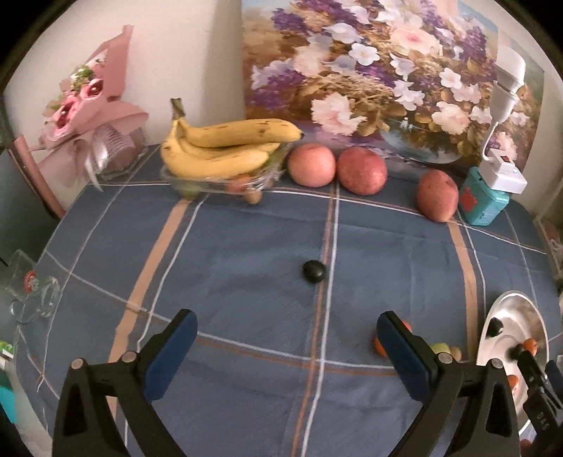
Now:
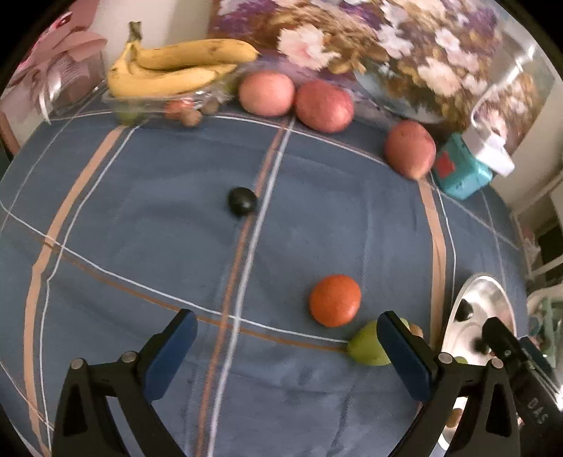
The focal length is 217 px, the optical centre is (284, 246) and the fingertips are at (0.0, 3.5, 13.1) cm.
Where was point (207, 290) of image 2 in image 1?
[297, 342]
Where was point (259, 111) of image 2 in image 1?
[309, 183]
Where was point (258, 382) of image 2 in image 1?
[339, 406]
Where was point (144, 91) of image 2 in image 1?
[205, 172]
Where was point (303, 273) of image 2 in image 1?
[367, 321]
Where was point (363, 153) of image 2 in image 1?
[400, 208]
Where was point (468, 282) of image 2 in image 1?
[496, 302]
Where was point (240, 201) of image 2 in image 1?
[314, 272]
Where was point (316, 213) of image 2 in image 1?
[371, 272]
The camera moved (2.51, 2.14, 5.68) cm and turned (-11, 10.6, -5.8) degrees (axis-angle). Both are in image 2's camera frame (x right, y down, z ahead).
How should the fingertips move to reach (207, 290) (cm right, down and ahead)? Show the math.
Same point in image 1: (297, 342)
Lens distortion: too large to triangulate
Depth: about 15.6 cm
Right of the camera: about -5.9 cm
Down from the camera: about 3.3 cm
From the fingertips = (right, down, depth) - fingertips = (-5.9, 3.3, 15.6) - (0.0, 3.5, 13.1) = (-5.9, -0.2, 2.5) cm
Between the fingers? no
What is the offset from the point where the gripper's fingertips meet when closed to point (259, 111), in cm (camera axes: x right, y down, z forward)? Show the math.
Same point in image 1: (309, 183)
Lens distortion: too large to triangulate
Depth: about 23.3 cm
Right of the camera: about -3.2 cm
Down from the camera: about -17.1 cm
From the fingertips = (right, down, depth) - fingertips = (-3.2, -17.1, 23.3) - (0.0, 3.5, 13.1) = (-3.2, -20.6, 10.2) cm
Between the fingers? no
